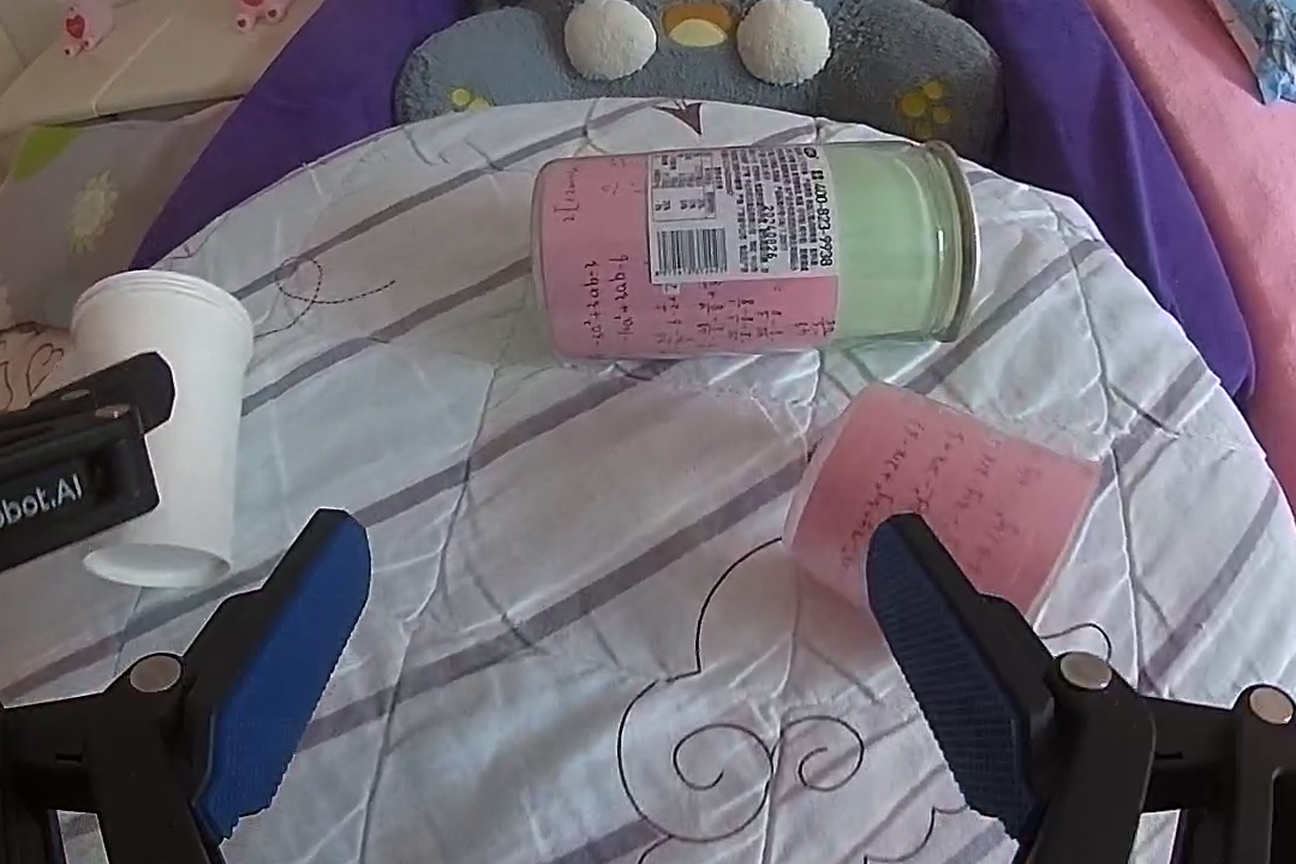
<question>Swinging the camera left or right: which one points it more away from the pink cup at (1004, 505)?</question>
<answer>left</answer>
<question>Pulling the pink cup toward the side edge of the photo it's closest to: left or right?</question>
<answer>right</answer>
